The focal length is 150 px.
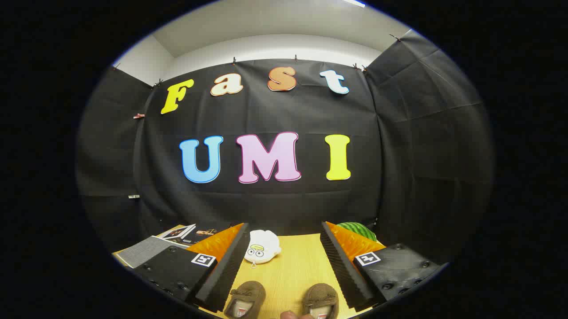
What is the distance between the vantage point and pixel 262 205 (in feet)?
2.557

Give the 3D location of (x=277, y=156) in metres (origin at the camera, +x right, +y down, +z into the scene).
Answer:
(-0.055, -0.057, 0.793)

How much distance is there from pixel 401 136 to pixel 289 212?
0.875m

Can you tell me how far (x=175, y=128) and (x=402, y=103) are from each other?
1498mm

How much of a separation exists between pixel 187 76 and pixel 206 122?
0.605m

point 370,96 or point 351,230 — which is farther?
point 370,96

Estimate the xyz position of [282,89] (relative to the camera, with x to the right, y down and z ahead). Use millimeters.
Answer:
(-36, -550, 801)

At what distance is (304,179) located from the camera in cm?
80.4

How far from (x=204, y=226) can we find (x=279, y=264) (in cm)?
36.5

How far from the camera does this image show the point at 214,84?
29.81 inches

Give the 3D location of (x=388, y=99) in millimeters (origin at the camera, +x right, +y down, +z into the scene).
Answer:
(703, -521, 727)

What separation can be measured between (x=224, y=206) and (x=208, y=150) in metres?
0.381

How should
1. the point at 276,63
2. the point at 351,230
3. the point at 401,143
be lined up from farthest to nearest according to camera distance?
the point at 276,63 → the point at 401,143 → the point at 351,230

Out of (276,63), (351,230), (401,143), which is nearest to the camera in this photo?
(351,230)

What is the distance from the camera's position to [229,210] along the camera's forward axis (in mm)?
759

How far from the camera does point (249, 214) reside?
0.769 meters

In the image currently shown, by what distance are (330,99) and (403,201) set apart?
877mm

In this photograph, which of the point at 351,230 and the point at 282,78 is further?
the point at 282,78

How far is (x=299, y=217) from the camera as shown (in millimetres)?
797

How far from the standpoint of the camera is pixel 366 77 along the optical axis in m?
0.853

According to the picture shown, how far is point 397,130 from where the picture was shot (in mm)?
712

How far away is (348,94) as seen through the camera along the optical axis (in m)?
0.843

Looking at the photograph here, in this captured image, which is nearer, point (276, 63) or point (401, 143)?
point (401, 143)
